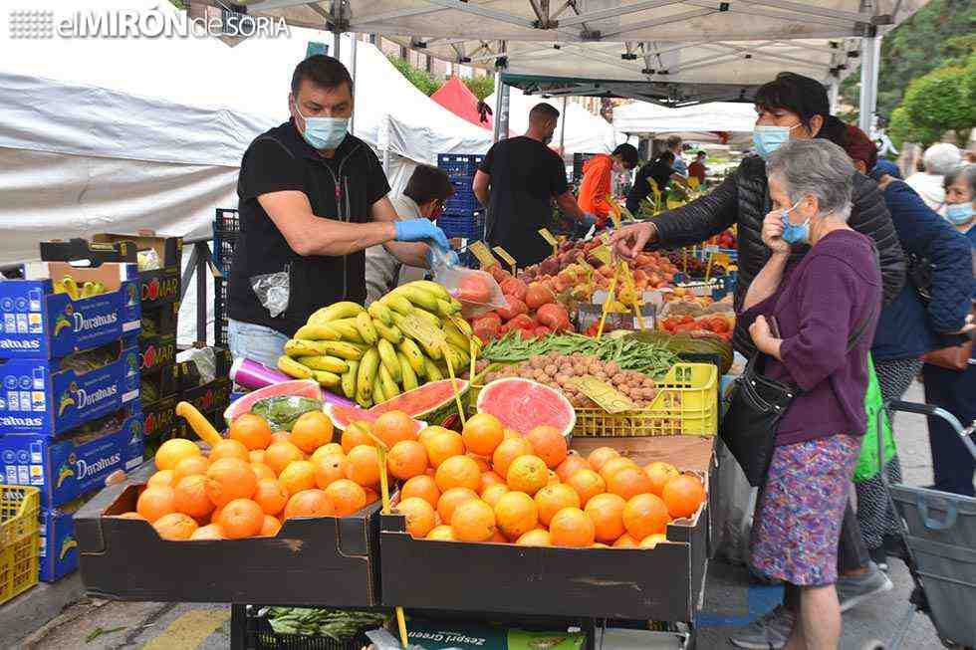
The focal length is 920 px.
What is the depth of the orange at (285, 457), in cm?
257.2
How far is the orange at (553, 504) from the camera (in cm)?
230.3
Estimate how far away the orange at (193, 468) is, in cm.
244.1
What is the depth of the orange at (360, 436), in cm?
261.3
